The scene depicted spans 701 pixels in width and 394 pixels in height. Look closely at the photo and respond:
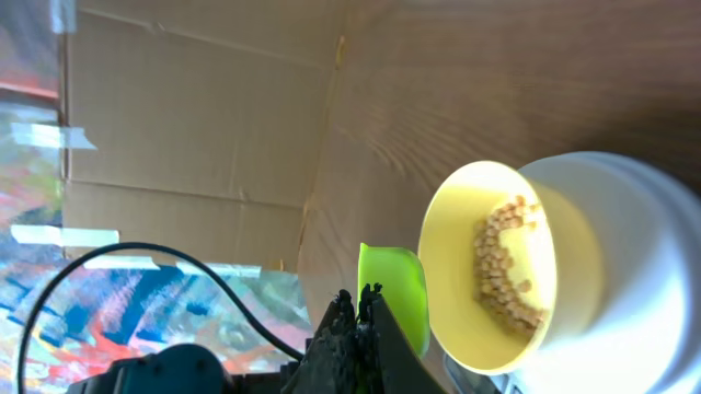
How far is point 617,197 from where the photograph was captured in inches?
6.95

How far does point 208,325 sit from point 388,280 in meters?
1.12

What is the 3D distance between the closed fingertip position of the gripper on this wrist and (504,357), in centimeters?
14.3

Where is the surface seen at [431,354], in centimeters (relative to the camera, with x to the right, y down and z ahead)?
(8.7, 16.6, 37.0)

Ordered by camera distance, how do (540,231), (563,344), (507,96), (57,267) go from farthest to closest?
1. (57,267)
2. (507,96)
3. (540,231)
4. (563,344)

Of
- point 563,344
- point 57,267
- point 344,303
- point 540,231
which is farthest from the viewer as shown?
point 57,267

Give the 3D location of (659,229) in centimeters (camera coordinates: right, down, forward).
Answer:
(14.0, 1.5, 15.8)

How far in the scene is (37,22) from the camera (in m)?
0.73

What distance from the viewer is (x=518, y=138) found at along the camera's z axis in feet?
0.97

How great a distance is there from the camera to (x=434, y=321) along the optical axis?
0.774 ft

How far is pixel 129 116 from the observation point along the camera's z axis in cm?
81.9

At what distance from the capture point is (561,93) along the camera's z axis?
0.26 m

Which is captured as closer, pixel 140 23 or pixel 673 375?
pixel 673 375

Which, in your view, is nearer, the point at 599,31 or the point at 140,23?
the point at 599,31

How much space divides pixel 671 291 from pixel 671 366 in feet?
0.11

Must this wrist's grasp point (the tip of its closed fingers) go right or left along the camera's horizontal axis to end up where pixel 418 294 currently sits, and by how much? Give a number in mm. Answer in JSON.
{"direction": "right", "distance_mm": 23}

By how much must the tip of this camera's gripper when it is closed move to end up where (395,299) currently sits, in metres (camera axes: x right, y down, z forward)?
(0.016, -0.002, 0.018)

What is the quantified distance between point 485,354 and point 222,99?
2.683 ft

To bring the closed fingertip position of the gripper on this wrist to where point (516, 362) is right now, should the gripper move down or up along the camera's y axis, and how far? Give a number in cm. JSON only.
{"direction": "down", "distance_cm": 4.4}

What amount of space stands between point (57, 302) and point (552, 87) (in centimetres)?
120.2

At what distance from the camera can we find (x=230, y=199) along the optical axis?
37.30 inches

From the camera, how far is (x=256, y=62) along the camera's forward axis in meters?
0.84

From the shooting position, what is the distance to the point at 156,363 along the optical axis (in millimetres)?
235

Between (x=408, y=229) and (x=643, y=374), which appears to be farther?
(x=408, y=229)

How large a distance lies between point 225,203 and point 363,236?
0.50 metres

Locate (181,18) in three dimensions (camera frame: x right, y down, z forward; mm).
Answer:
(-365, -390, 776)

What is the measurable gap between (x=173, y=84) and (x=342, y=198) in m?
0.48
